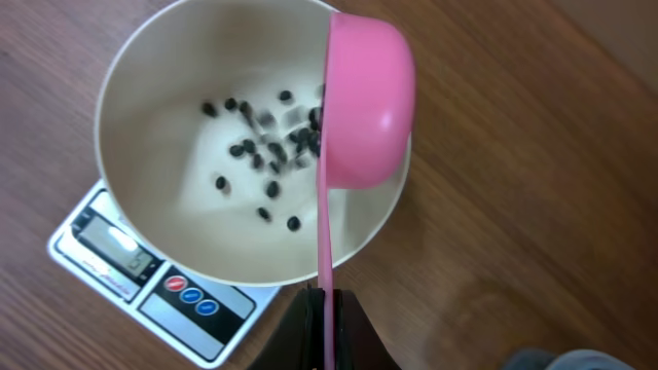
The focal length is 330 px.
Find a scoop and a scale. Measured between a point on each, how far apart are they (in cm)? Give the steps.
Scoop: at (371, 160), depth ≈ 12.2 cm
Scale: at (199, 312), depth ≈ 24.2 cm
Offset in the image plane ≈ 14.9 cm
Depth offset = 24.2 − 12.2 = 12.0 cm
Total distance = √(offset in the image plane² + depth offset²) = √(14.9² + 12.0²) = 19.1 cm
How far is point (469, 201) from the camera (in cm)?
30.7
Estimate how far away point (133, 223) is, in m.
0.17
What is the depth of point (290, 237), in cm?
23.0
